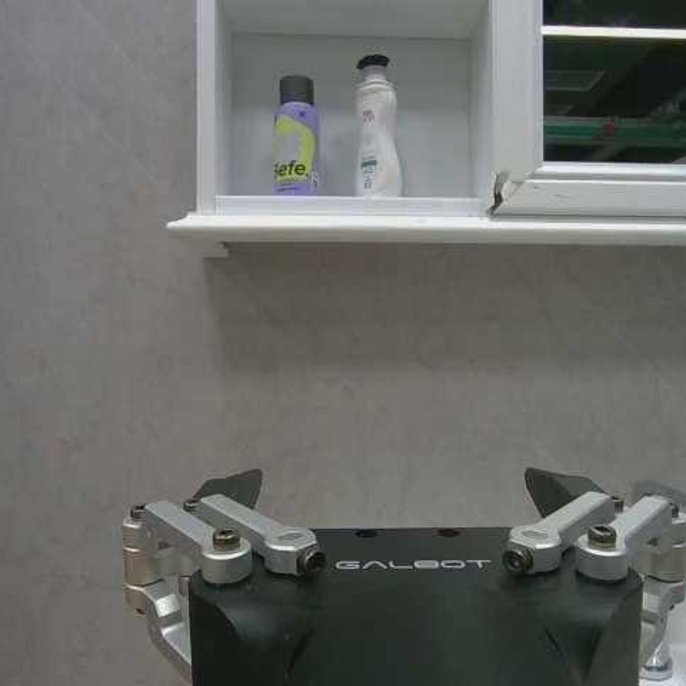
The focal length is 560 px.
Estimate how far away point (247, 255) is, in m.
0.62
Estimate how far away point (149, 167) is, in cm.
61.9
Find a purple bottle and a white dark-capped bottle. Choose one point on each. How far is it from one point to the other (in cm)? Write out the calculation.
Purple bottle: at (296, 135), depth ~ 53.5 cm
White dark-capped bottle: at (378, 126), depth ~ 54.8 cm
Gap in the image plane ~ 8.0 cm
Depth gap = 54.8 - 53.5 = 1.3 cm
Total distance = sqrt(gap in the image plane**2 + depth gap**2) = sqrt(8.0**2 + 1.3**2) = 8.1 cm
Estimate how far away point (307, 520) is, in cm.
48.1
